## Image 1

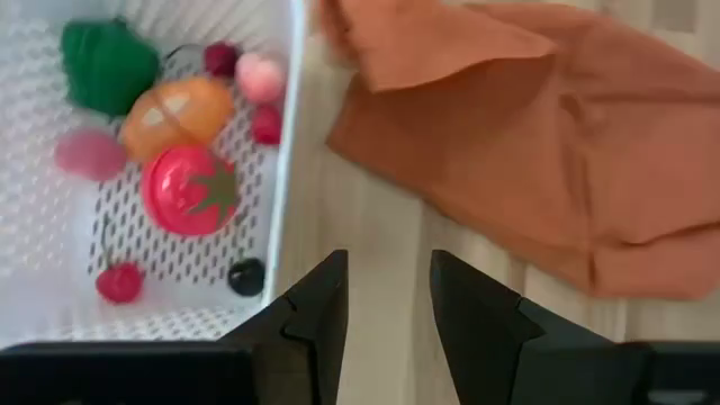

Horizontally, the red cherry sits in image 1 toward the left.
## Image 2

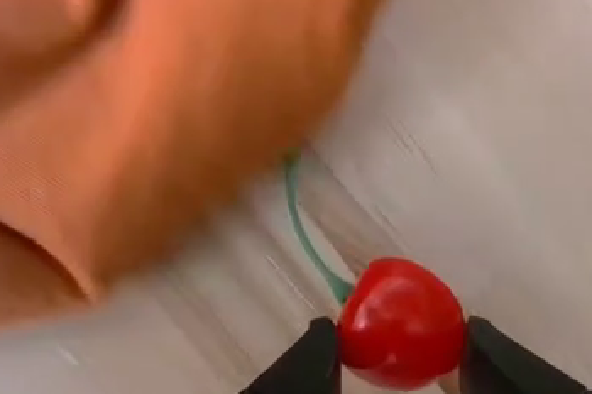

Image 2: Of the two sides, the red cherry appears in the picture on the right.
